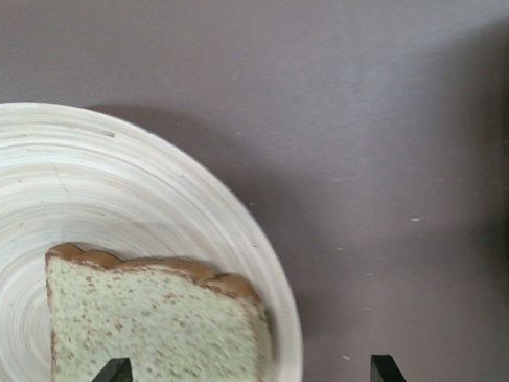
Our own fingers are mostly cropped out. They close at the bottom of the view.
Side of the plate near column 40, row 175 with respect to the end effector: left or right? For the plate near column 40, row 175, it's left.
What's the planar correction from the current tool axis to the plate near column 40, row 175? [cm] Move 13.1 centimetres to the left and 7.5 centimetres up.
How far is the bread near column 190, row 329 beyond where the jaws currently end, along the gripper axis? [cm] Around 7.5 centimetres to go.
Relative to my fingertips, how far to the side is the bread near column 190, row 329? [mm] Something like 40 millimetres to the left.
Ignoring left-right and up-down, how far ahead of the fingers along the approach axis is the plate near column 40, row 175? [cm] I'd say 8.8 centimetres.
